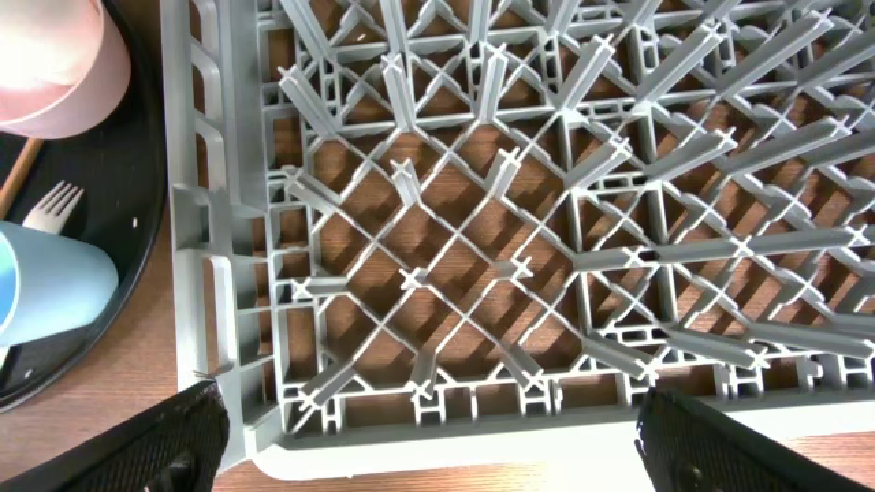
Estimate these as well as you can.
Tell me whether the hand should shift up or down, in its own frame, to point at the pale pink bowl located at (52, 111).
Up.
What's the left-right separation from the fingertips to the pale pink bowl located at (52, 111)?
22.9 centimeters left.
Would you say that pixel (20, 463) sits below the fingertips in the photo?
Yes.
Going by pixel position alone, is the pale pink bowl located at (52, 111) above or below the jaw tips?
Above.
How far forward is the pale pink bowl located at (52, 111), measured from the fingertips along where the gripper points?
19.8 centimeters.
